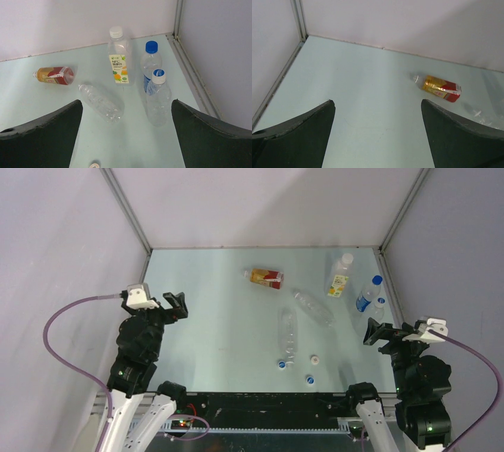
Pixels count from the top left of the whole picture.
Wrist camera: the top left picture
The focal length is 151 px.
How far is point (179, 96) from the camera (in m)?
0.53
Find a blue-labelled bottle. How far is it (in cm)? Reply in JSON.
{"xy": [150, 63], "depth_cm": 38.4}
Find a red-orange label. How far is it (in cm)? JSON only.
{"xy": [55, 75], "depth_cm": 59.2}
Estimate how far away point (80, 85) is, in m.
0.62
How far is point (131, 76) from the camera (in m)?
0.56
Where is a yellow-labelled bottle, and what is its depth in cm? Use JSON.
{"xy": [119, 57], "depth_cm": 47.4}
